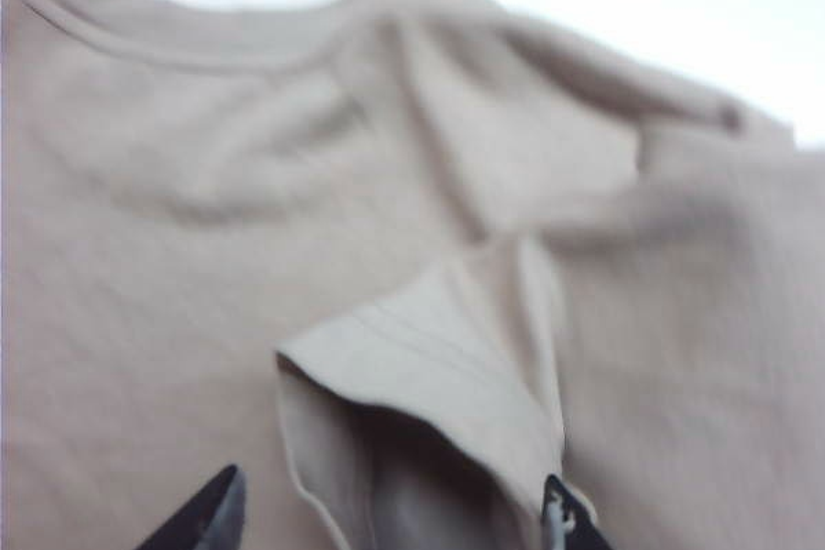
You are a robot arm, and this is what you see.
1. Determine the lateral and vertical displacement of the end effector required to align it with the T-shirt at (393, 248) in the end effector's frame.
You'd move 1.1cm to the left and 2.9cm down.
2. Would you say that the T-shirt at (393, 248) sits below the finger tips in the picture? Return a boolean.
False.
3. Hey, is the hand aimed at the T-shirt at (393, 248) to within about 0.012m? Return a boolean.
false
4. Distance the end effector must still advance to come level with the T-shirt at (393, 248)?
Something like 10.4cm.
